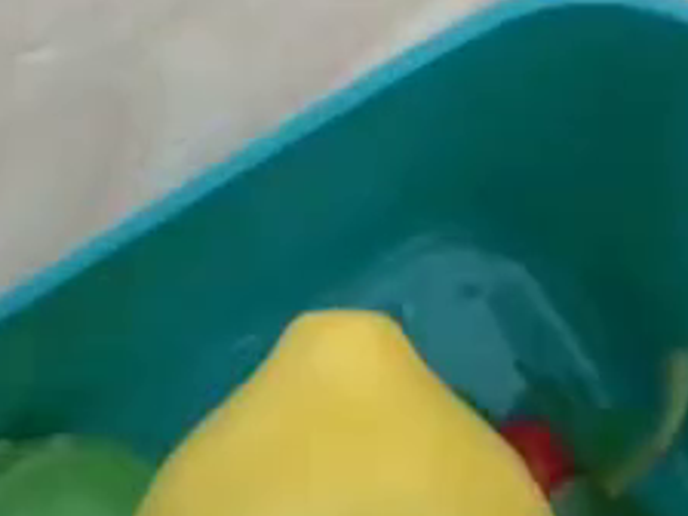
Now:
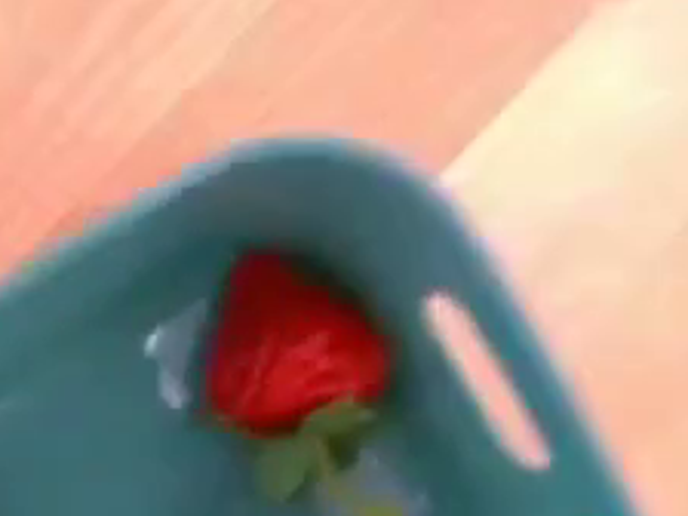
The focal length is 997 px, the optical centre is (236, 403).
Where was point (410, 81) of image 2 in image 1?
hidden
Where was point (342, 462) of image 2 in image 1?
moved
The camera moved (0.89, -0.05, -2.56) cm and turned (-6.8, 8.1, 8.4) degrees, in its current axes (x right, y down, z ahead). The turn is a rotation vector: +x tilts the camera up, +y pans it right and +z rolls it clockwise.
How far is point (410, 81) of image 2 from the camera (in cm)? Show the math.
In image 1: hidden, so can't triangulate
Depth by eye ≈ 19.8 cm
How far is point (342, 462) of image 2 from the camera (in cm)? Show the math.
In image 1: it moved, so can't triangulate
Depth by eye ≈ 17.7 cm
